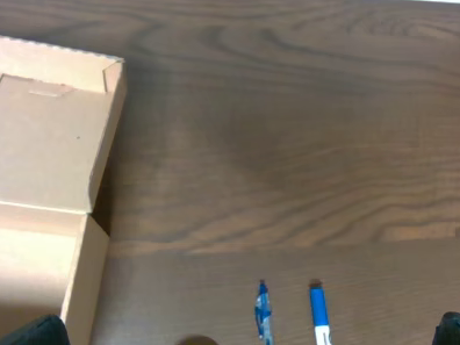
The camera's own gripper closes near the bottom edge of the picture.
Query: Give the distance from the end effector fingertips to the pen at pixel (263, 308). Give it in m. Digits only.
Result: 0.307
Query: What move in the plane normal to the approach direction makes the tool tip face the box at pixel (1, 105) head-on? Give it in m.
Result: left by 0.219, up by 0.015
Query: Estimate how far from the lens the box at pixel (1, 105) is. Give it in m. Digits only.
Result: 0.331
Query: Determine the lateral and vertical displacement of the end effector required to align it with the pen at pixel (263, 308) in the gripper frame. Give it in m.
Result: right by 0.014, down by 0.189
